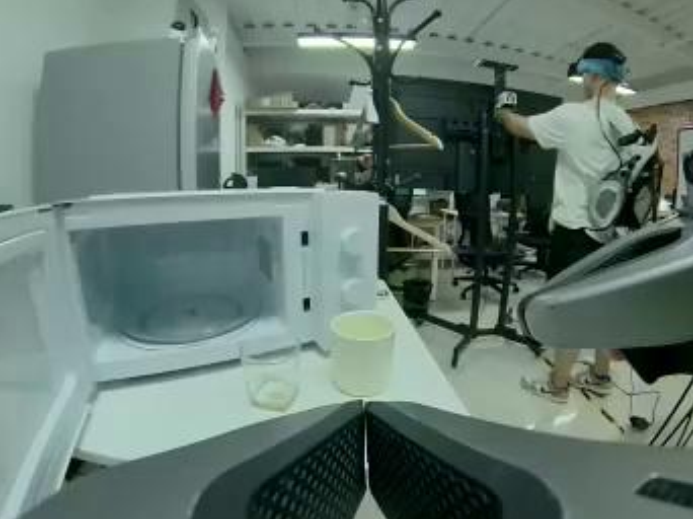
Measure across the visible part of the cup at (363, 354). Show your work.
Real span: about 7.9 cm
Endpoints: (331, 354), (394, 354)
Apparent span = 394 - 331 = 63 px
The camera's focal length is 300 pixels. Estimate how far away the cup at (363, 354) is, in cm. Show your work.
Depth = focal length * real span / apparent span = 300 * 7.9 / 63 = 37.6 cm
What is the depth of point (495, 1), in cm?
243.9
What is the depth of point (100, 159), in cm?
72.9
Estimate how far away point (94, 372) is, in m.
0.304
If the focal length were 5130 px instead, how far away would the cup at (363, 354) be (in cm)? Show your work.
Depth = focal length * real span / apparent span = 5130 * 7.9 / 63 = 643.3 cm
